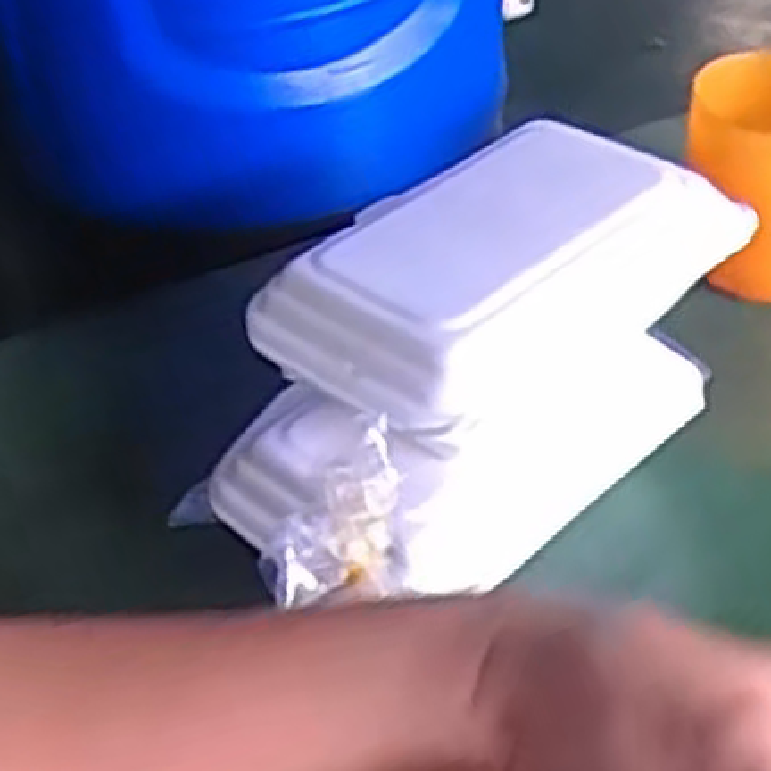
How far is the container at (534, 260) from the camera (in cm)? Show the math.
Opposite edges: (304, 383), (686, 169)
Real size ≈ 16.7 cm
Size in pixels = √((686 − 304)² + (383 − 169)²) = 438 px
Focal length ≈ 1400 px
Distance = focal length × real size ÷ size in pixels = 1400 × 16.7 ÷ 438 = 53.4 cm
